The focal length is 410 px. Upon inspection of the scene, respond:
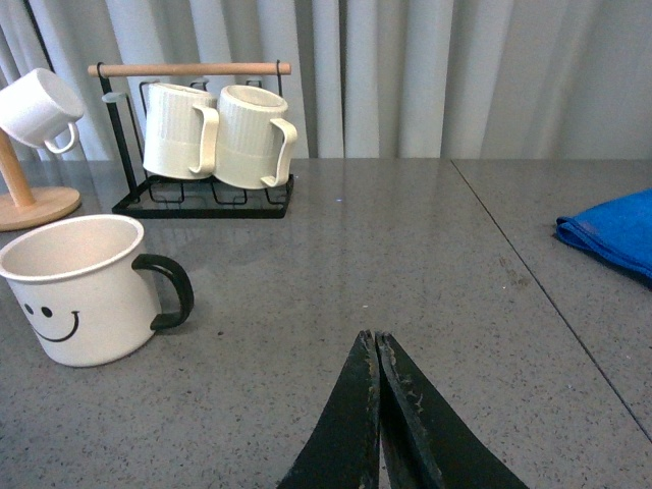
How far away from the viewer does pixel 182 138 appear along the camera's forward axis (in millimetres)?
466

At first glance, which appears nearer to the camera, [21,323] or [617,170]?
[21,323]

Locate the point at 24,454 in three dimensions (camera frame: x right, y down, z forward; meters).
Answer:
(-0.185, 0.126, 0.247)

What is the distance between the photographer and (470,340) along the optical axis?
32.8cm

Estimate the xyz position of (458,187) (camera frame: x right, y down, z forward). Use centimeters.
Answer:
(20.1, -9.4, 61.7)

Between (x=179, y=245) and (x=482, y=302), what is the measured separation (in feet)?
1.100

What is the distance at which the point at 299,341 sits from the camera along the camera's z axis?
0.330 m

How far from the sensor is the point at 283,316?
0.358 meters

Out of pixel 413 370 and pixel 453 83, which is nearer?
pixel 413 370

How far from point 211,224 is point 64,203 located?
0.745 feet

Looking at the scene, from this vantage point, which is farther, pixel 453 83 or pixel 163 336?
pixel 453 83

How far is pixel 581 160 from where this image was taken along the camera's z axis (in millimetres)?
720

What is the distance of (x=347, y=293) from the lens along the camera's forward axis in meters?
0.386

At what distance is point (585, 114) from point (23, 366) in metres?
0.877

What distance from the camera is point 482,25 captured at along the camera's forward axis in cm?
63.7

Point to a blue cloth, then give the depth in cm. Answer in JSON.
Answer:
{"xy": [610, 234], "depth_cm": 43.6}

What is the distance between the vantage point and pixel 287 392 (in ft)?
0.934

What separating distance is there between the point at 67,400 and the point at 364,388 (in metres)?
0.289
